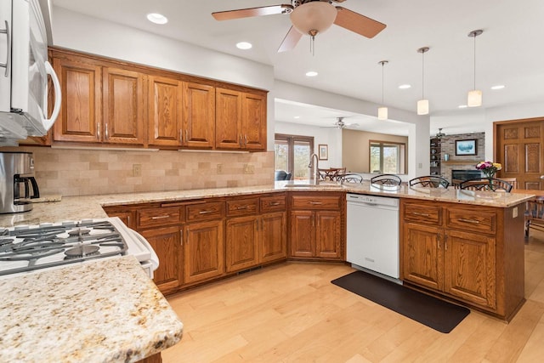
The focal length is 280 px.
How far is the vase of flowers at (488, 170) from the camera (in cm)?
390.6
